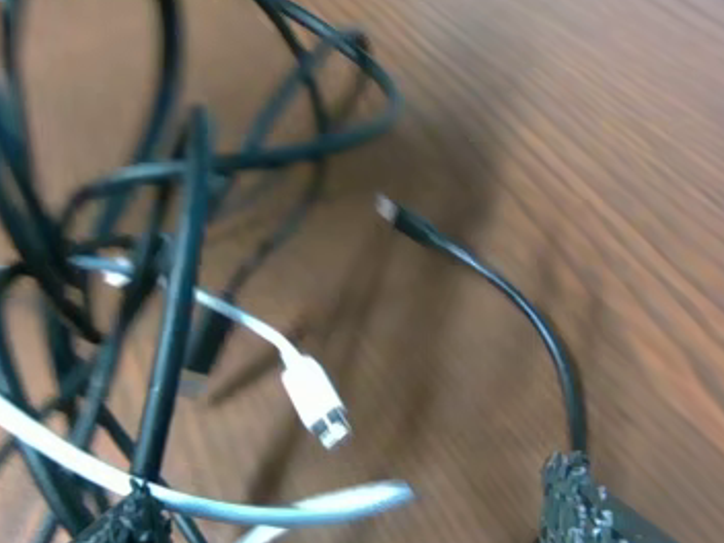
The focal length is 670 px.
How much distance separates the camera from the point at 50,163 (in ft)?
1.297

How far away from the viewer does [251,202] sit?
1.136 feet

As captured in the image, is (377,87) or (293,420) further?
(377,87)

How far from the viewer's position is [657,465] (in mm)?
226

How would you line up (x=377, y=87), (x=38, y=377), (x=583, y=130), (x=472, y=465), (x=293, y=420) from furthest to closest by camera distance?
1. (x=377, y=87)
2. (x=583, y=130)
3. (x=38, y=377)
4. (x=293, y=420)
5. (x=472, y=465)

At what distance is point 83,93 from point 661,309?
37.9 cm

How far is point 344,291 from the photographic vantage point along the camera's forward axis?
29.7 cm

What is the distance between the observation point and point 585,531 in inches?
3.23

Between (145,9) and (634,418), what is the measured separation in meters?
0.462

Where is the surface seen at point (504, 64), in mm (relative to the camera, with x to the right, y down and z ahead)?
(83, -120, 399)

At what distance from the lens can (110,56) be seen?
474mm

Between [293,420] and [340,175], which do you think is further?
[340,175]

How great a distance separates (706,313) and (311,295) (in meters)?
0.160

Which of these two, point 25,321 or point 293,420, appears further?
point 25,321

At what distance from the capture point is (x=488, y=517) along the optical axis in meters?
0.221

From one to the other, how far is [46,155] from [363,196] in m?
0.207

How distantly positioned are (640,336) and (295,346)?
0.137 m

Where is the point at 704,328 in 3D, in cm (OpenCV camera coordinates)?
(13.1, 2.2, 26.0)

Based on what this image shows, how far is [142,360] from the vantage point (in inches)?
11.20

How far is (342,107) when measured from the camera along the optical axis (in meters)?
0.391

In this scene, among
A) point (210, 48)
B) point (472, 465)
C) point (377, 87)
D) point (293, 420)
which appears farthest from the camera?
point (210, 48)

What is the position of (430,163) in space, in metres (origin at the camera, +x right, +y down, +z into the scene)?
(0.035, -0.055, 0.347)
